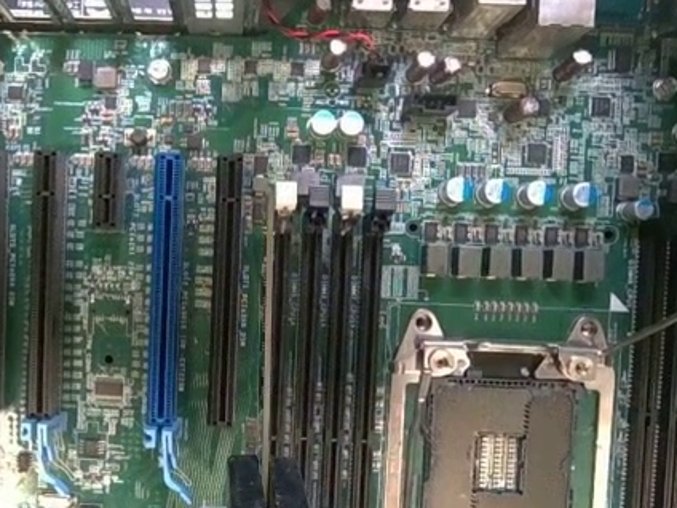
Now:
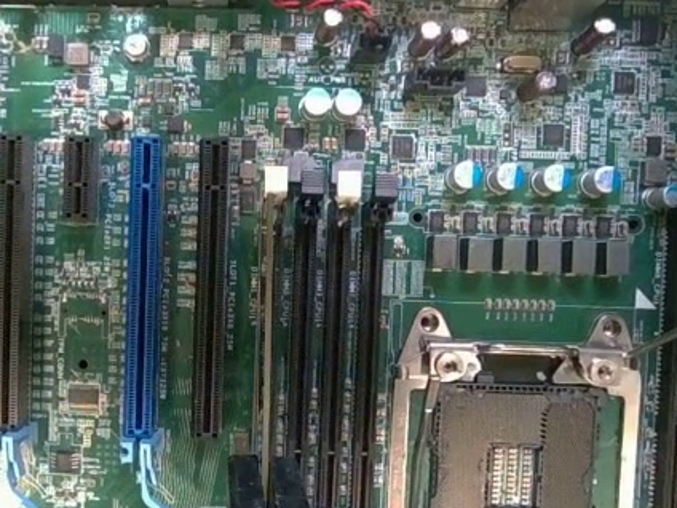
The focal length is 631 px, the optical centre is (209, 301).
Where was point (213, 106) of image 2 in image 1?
[228, 125]
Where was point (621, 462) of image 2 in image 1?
[597, 450]
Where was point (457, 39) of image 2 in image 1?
[450, 67]
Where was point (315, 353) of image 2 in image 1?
[320, 350]
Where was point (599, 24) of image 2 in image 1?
[577, 55]
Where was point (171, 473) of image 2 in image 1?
[189, 459]
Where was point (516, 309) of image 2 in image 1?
[502, 311]
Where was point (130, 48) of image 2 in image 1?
[153, 72]
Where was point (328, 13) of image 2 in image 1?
[333, 43]
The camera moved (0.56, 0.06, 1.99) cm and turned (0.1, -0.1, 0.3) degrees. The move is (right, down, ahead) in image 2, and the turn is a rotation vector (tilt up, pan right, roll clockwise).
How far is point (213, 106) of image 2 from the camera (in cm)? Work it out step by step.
Match in image 1: (228, 125)
Lens distortion: small
With the camera's turn undone = (228, 125) rotated by (-0.1, 0.1, -0.3) degrees = (228, 126)
Shift in y = 126 - 106 = 20 px
Pixels from centre = 126 - 301 = -175 px
Depth = (focal length · move down - pixels from centre · move ahead) / shift = (631 · 0.06 - (-175) · 1.99) / 20 = (37.86 - (-348.25)) / 20 = 386.11 / 20 = 19.3 cm
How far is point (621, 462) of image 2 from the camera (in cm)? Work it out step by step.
Match in image 1: (597, 450)
Lens distortion: small
With the camera's turn undone = (597, 450) rotated by (-0.1, 0.1, -0.3) degrees = (599, 449)
Shift in x = 599 - 621 = -22 px
Pixels from centre = 599 - 209 = 390 px
Depth = (focal length · move right - pixels from centre · move ahead) / shift = (631 · 0.56 - 390 · 1.99) / (-22) = (353.36 - 776.1) / (-22) = -422.74 / (-22) = 19.2 cm
